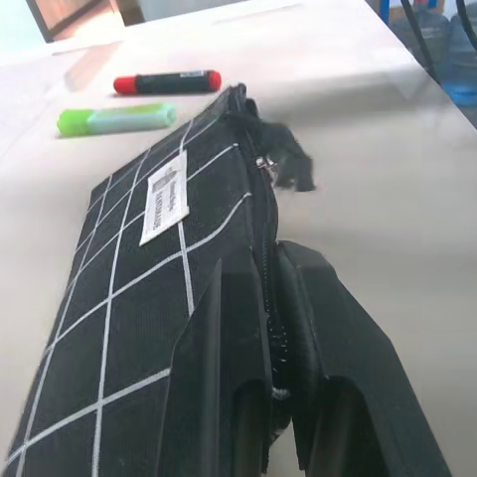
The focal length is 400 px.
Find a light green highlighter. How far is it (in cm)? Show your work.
Location: (115, 118)
Edges: (115, 107), (117, 132)
Size in the image = sqrt((117 - 115)**2 + (132 - 107)**2) = 25 px
Actual size ~ 2.4 cm
Depth = focal length * actual size / size in the image = 400 * 2.4 / 25 = 38.4 cm
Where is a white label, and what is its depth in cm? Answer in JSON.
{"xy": [163, 195], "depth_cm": 18.1}
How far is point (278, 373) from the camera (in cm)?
7.1
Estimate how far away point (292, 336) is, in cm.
6.8
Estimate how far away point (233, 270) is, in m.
0.078
